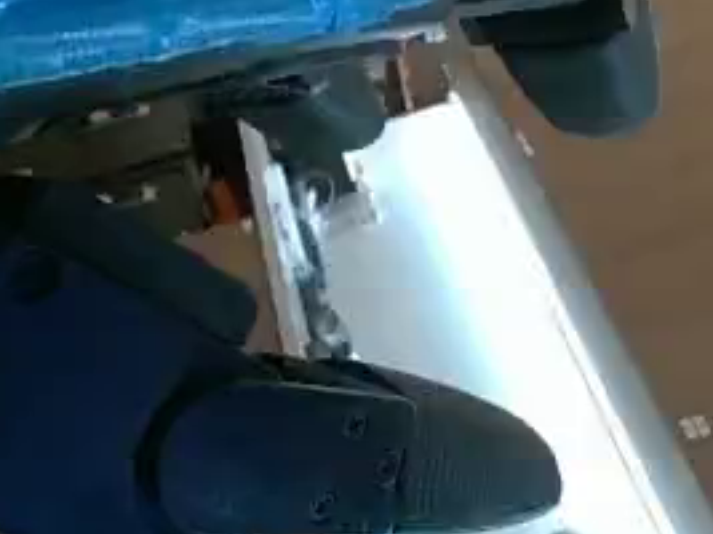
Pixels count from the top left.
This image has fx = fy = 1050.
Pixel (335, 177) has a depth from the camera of 3.4 m.
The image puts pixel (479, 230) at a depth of 3.2 m.
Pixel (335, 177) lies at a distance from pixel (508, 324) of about 0.9 m.
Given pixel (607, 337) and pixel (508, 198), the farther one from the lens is pixel (508, 198).
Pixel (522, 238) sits 2.9 m from the camera.
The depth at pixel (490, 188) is 3.3 m.
